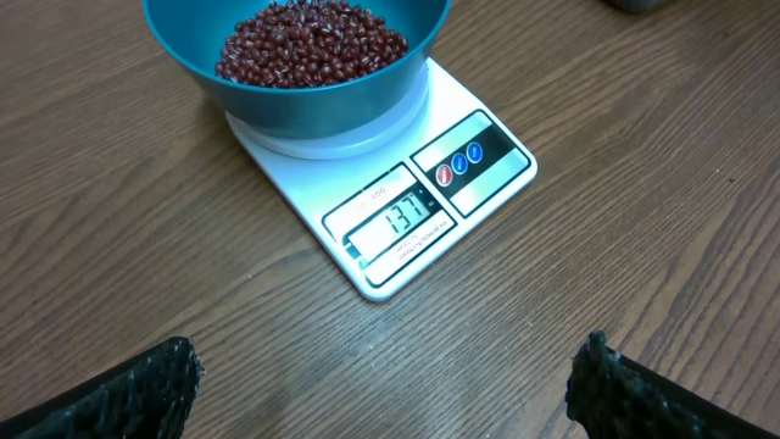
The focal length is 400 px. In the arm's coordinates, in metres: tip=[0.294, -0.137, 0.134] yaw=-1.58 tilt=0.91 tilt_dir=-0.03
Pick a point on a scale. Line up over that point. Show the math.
Scale: pixel (480, 159)
Going straight down, the gripper lands at: (382, 391)
Offset right in the image ≈ 0.063 m
Offset up in the image ≈ 0.146 m
Image right, in the arm's axes = (cos(yaw), sin(yaw)) = (cos(-1.58), sin(-1.58)) = (-0.009, -1.000)
Image up, in the arm's axes = (-sin(yaw), cos(yaw)) = (1.000, -0.009)
Move = offset right · image right + offset up · image up = 0.063 · (-0.009, -1.000) + 0.146 · (1.000, -0.009) = (0.145, -0.064) m
Target = tip + move = (0.294, -0.137) + (0.145, -0.064) = (0.439, -0.201) m
Length of the move = √(0.145² + (-0.064)²) = 0.158 m
Lined up already (within 0.02 m)? 0.158 ≥ 0.02, so no
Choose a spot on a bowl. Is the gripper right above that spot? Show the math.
Bowl: pixel (329, 109)
Going straight down, the gripper lands at: (382, 391)
Offset right in the image ≈ -0.030 m
Offset up in the image ≈ 0.126 m
Image right, in the arm's axes = (cos(yaw), sin(yaw)) = (cos(-1.58), sin(-1.58)) = (-0.009, -1.000)
Image up, in the arm's axes = (-sin(yaw), cos(yaw)) = (1.000, -0.009)
Move = offset right · image right + offset up · image up = -0.030 · (-0.009, -1.000) + 0.126 · (1.000, -0.009) = (0.126, 0.029) m
Target = tip + move = (0.294, -0.137) + (0.126, 0.029) = (0.420, -0.108) m
Length of the move = √(0.126² + 0.029²) = 0.129 m
Lined up (within 0.02 m)? 0.129 ≥ 0.02, so no
